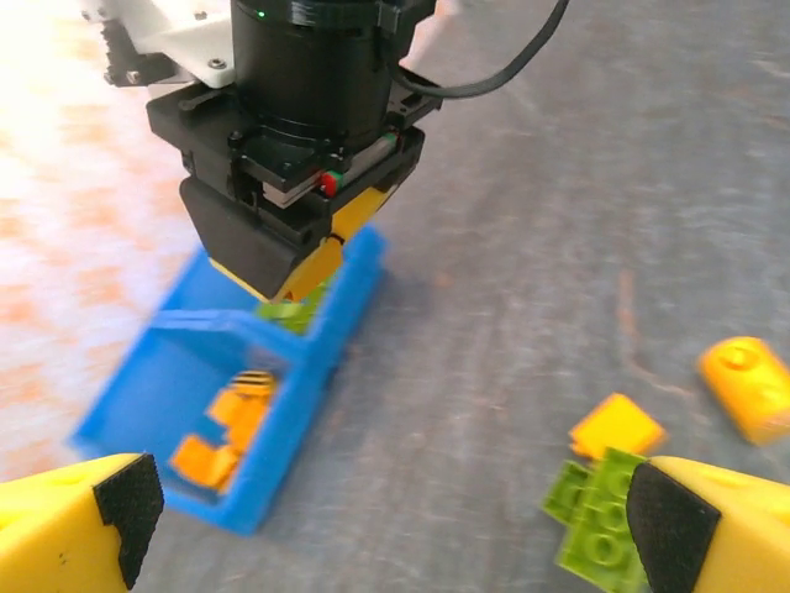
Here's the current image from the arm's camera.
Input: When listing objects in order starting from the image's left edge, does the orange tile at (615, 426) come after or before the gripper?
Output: After.
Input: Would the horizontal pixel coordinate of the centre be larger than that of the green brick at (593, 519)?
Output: No.
